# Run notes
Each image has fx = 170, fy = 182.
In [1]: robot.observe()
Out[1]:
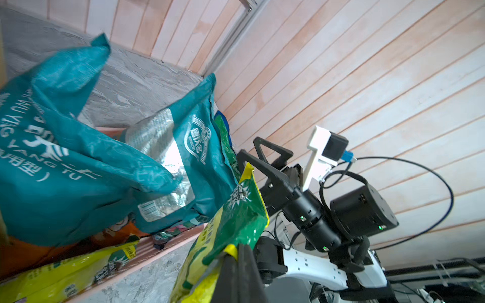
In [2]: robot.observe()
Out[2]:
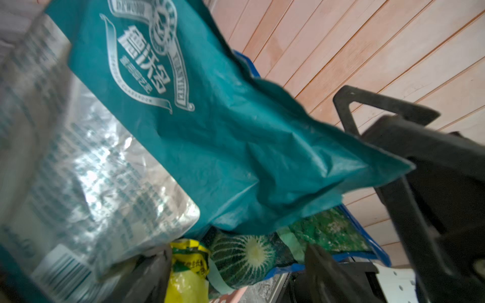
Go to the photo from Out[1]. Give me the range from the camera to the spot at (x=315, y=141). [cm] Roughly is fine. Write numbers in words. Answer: Twenty-three centimetres
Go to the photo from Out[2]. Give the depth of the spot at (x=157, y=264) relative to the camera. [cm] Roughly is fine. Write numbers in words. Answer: Eight centimetres
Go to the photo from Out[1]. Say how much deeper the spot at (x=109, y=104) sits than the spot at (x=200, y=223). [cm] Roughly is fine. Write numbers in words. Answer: Fifteen centimetres
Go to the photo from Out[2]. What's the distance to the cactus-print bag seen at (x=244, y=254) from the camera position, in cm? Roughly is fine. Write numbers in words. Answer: Fifteen centimetres
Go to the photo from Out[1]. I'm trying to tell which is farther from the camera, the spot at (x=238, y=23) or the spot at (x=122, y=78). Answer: The spot at (x=238, y=23)
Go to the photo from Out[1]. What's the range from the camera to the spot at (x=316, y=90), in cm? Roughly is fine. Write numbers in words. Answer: Sixty-three centimetres
